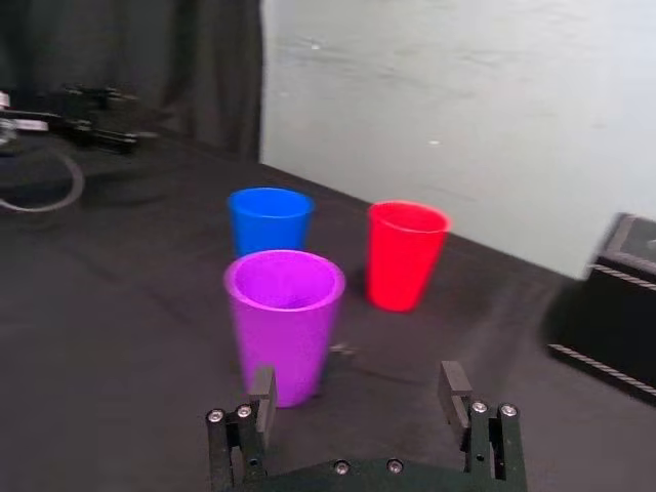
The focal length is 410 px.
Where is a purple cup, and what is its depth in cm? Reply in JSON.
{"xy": [285, 323], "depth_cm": 20.5}
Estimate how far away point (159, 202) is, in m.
0.500
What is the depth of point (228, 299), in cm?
34.0
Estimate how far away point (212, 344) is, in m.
0.289
